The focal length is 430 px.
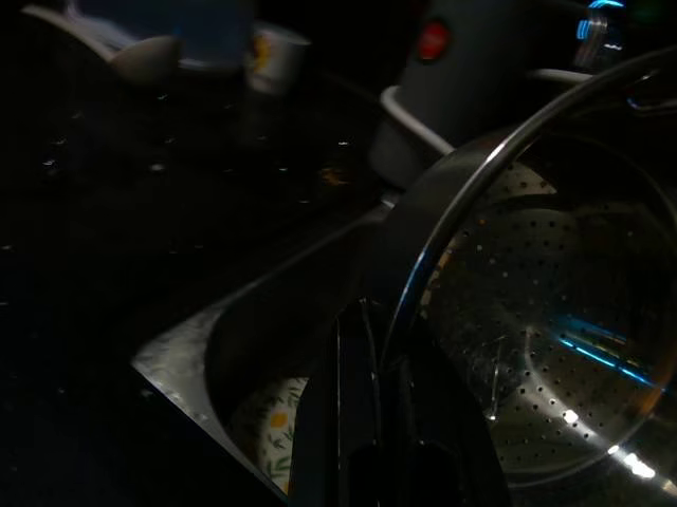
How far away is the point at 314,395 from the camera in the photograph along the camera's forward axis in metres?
0.075

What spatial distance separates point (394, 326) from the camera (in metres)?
0.079

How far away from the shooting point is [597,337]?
164 mm

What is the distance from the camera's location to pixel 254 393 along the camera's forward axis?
0.402 m

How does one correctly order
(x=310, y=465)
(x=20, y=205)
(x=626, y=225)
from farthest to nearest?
(x=20, y=205) → (x=626, y=225) → (x=310, y=465)

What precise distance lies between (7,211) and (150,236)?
77 millimetres

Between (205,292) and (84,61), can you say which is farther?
(84,61)

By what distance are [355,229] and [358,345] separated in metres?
0.390

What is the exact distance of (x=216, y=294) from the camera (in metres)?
0.297

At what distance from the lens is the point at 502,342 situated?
16.0 cm

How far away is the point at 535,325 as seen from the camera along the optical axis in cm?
16.3

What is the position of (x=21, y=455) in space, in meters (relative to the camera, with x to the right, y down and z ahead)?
(-0.114, 0.075, 0.154)

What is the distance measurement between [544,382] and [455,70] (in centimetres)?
36.4

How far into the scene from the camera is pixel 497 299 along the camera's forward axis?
157 millimetres

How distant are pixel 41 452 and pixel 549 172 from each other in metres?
0.203

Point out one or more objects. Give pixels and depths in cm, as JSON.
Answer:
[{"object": "flower-patterned plate", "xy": [277, 432], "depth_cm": 38.4}, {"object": "perforated steel colander", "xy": [551, 348], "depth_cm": 16.5}]

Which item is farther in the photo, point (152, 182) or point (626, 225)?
point (152, 182)

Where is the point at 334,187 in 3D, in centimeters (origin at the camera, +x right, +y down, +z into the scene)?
(-0.4, -6.4, 45.2)
